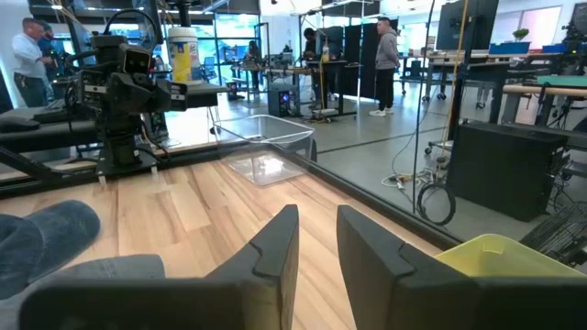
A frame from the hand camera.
is the spot at pixel (533,75) behind the spot at pixel (235,241) depth-wise
Return a boolean.
true
How far away from the viewer does the spot at pixel (401,300) sit? A rough figure will do.
Close to 61 mm.
Check whether the distance from the camera to the spot at pixel (140,92) exceeds 1000 mm. Return a boolean.
false
distance from camera to the spot at pixel (506,170)? A rough figure will do.
I'd estimate 2062 mm.
Farther one, the spot at pixel (303,224) or the spot at pixel (353,108)?
The spot at pixel (353,108).
